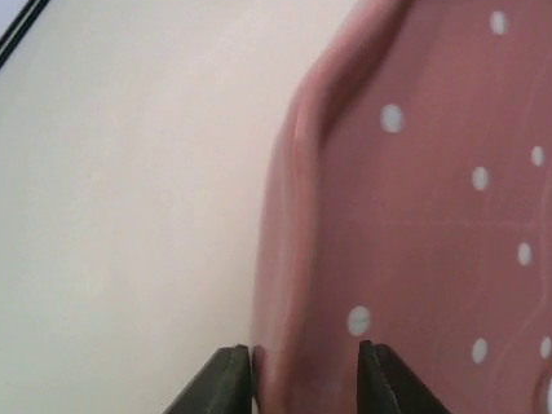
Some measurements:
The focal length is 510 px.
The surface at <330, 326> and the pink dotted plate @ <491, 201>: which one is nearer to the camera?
surface at <330, 326>

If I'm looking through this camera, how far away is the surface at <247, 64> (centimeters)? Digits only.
12

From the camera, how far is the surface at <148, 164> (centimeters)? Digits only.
11

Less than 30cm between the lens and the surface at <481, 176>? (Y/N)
Y

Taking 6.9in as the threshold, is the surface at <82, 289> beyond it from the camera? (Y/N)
N

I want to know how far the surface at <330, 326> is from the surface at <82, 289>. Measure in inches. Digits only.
2

